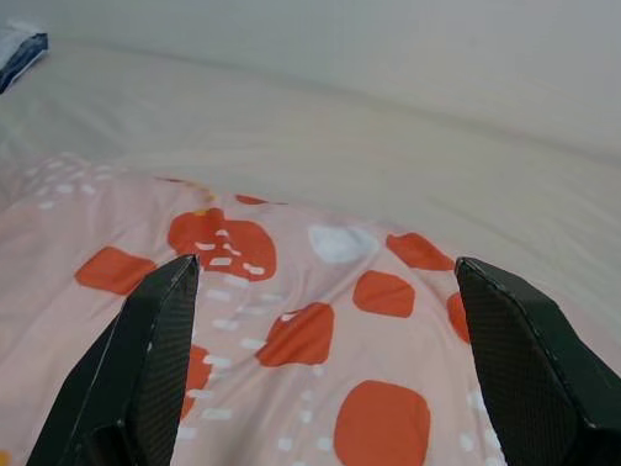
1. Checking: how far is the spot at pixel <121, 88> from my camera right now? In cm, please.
About 80.2 cm.
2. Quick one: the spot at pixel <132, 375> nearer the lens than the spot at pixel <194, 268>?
Yes.
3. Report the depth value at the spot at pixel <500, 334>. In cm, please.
About 9.3 cm.
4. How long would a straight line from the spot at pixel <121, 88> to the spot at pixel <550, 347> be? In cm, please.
About 84.1 cm.
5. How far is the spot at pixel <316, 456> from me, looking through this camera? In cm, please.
About 30.2 cm.
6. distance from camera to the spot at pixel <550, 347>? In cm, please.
About 8.0 cm.
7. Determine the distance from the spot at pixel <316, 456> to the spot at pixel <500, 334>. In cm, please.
About 23.9 cm.
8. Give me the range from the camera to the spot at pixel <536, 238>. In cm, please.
About 74.5 cm.
